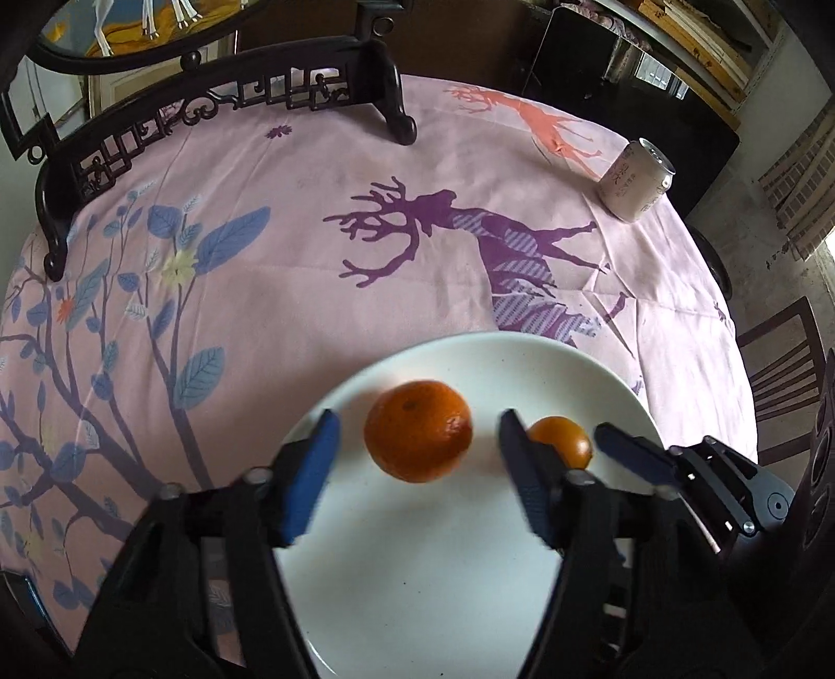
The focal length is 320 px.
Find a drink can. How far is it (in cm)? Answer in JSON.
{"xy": [635, 180], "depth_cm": 24.8}
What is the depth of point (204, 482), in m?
0.130
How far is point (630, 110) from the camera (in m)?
1.326
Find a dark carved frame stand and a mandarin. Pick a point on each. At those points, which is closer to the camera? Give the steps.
Dark carved frame stand: pixel (261, 75), depth ≈ 19.3 cm
Mandarin: pixel (418, 437), depth ≈ 11.7 cm
Depths: 11.7 < 19.3
Answer: mandarin
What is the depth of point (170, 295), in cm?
16.4
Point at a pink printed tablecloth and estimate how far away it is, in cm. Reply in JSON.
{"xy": [293, 261], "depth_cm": 18.8}
